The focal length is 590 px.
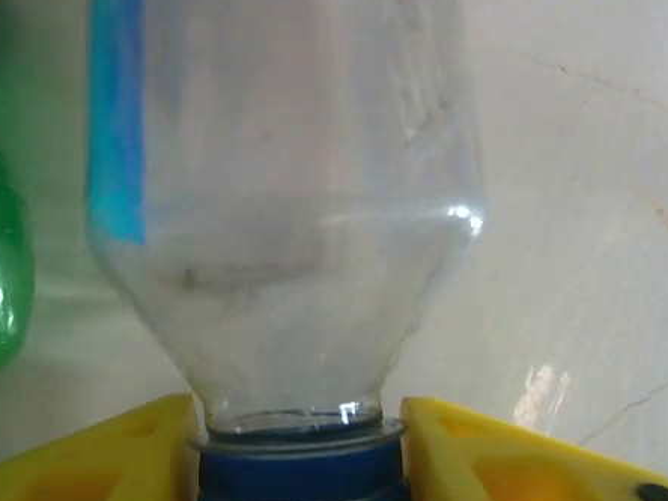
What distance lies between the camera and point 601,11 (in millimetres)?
142

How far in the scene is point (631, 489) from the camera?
67 millimetres

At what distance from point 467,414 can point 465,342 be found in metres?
0.04

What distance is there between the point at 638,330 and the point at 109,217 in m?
0.11

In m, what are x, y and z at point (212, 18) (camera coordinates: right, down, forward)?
(-0.027, -0.051, 0.126)

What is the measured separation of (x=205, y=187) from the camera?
120 millimetres

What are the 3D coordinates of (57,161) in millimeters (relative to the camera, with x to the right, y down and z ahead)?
(-57, -18, 117)

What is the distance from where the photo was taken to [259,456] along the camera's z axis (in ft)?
0.24

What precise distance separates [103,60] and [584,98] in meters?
0.11

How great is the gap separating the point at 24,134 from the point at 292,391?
8.2cm

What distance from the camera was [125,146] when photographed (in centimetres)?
12.0

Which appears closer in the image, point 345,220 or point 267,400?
point 267,400

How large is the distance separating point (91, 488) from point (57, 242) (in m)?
0.06

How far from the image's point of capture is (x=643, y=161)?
5.38 inches

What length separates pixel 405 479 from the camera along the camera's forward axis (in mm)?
83

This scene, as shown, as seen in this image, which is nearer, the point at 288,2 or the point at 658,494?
the point at 658,494

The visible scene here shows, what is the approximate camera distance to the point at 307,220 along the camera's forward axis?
0.12 m

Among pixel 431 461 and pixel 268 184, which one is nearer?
pixel 431 461

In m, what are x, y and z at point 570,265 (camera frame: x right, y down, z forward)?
(0.050, 0.003, 0.130)

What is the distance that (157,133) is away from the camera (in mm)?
121

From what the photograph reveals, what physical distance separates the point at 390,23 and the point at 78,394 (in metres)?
0.10
